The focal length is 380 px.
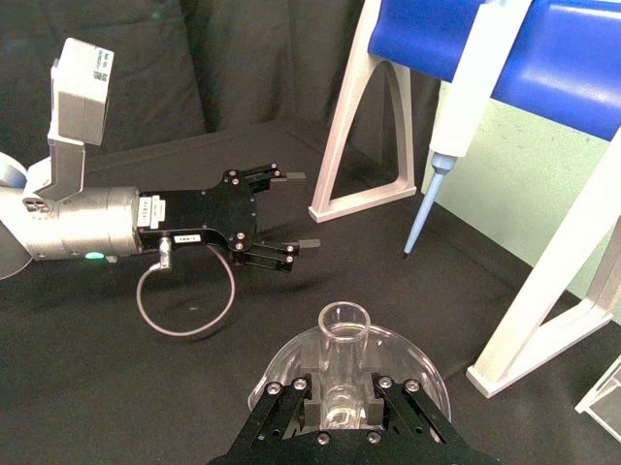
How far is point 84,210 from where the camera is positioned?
0.290 meters

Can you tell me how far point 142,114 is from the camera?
0.654m

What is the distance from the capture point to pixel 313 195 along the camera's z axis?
55.7 centimetres

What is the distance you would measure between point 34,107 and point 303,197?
44.1 cm

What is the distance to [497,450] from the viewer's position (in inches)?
11.07

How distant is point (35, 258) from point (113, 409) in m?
0.135

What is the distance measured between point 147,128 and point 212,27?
206 millimetres

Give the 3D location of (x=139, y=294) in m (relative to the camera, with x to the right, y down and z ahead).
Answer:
(-0.141, 0.051, 0.316)

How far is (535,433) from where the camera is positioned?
0.291 metres

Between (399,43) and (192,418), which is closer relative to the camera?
(192,418)

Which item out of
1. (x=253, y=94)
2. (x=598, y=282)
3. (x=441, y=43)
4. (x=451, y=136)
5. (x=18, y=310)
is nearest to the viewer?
(x=451, y=136)

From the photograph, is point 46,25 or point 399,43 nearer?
point 399,43

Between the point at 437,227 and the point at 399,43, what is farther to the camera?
the point at 437,227

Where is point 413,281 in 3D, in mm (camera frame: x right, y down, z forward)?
(115, 53, 423)

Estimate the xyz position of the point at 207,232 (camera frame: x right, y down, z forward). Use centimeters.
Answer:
(-8.5, -0.1, 31.6)

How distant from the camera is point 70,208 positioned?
0.942 ft

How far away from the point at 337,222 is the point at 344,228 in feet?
0.050

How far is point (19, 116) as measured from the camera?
0.586m

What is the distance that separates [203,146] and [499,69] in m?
0.537

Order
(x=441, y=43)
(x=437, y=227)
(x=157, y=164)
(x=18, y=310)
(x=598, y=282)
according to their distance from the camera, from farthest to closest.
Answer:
(x=157, y=164)
(x=437, y=227)
(x=18, y=310)
(x=598, y=282)
(x=441, y=43)

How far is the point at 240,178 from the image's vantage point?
35.1cm

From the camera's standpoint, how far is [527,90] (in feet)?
0.865

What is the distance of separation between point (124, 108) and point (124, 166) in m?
0.098
